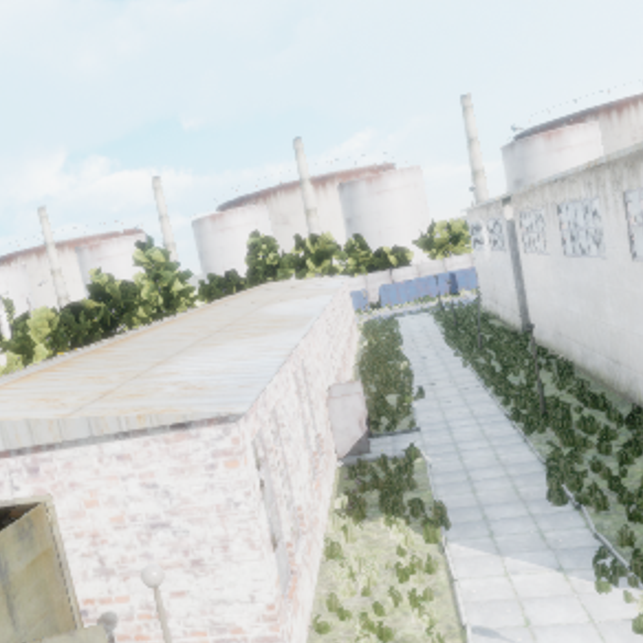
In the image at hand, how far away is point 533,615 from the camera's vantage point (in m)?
13.3

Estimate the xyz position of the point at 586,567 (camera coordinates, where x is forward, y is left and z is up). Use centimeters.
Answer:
(1487, -505, -493)

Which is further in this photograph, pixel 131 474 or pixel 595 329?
pixel 595 329

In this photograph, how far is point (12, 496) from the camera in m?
11.2

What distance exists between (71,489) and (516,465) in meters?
14.2

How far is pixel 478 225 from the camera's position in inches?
2164

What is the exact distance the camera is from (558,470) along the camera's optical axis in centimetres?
1918

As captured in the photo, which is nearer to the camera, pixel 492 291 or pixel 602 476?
pixel 602 476

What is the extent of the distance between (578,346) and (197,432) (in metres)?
24.3

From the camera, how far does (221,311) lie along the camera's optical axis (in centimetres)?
3081

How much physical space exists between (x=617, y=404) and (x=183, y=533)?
63.8 ft

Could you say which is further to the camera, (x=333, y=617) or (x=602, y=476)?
(x=602, y=476)

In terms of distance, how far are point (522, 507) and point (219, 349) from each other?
8434mm

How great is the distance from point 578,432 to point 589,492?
5.26 m

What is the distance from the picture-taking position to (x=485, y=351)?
132ft

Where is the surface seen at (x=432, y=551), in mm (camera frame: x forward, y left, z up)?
(16455, -2394, -5310)

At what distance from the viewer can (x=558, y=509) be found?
1792cm

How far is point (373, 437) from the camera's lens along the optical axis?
27006mm

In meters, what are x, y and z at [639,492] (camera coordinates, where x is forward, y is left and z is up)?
(17.37, -6.92, -3.97)

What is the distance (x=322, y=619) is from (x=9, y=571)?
657 centimetres

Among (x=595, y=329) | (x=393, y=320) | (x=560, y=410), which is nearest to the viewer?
(x=560, y=410)

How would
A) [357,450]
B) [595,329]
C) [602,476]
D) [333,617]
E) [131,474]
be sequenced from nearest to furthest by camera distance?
[131,474] < [333,617] < [602,476] < [357,450] < [595,329]

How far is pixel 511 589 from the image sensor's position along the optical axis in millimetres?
14314
